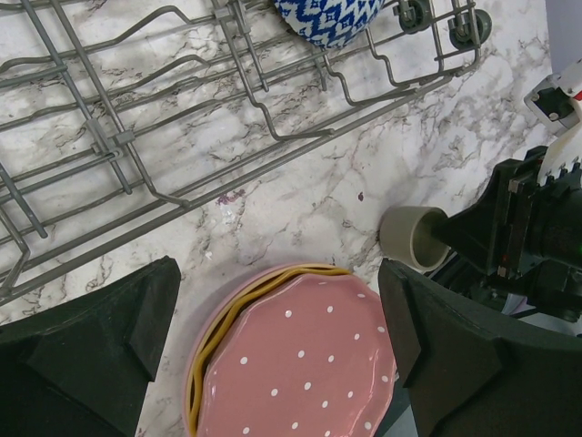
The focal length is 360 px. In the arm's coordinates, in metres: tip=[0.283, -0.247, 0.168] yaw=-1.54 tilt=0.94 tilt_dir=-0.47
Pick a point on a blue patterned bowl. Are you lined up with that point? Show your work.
Blue patterned bowl: pixel (328, 23)
Going straight down, the gripper lands at: (178, 232)
Gap right in the picture ≈ 0.108 m
Gap up in the picture ≈ 0.163 m
Picture right, in the arm's axes = (cos(yaw), sin(yaw)) = (cos(-1.54), sin(-1.54)) = (0.031, -1.000)
Picture up, in the arm's axes = (-sin(yaw), cos(yaw)) = (1.000, 0.031)
Move = gap right × picture right + gap up × picture up = 0.108 × (0.031, -1.000) + 0.163 × (1.000, 0.031) = (0.166, -0.103) m
Target = tip + move = (0.283, -0.247) + (0.166, -0.103) = (0.449, -0.350) m
Distance to move = √(0.166² + (-0.103)²) = 0.195 m
Lined up (within 0.02 m)? 0.195 ≥ 0.02, so no
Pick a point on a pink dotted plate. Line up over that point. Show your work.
Pink dotted plate: pixel (304, 366)
Going straight down, the gripper lands at: (178, 232)
Gap right in the picture ≈ 0.089 m
Gap up in the picture ≈ -0.115 m
Picture right, in the arm's axes = (cos(yaw), sin(yaw)) = (cos(-1.54), sin(-1.54)) = (0.031, -1.000)
Picture up, in the arm's axes = (-sin(yaw), cos(yaw)) = (1.000, 0.031)
Move = gap right × picture right + gap up × picture up = 0.089 × (0.031, -1.000) + (-0.115) × (1.000, 0.031) = (-0.112, -0.093) m
Target = tip + move = (0.283, -0.247) + (-0.112, -0.093) = (0.171, -0.340) m
Distance to move = √((-0.112)² + (-0.093)²) = 0.146 m
Lined up before moving (within 0.02 m)? 0.146 ≥ 0.02, so no
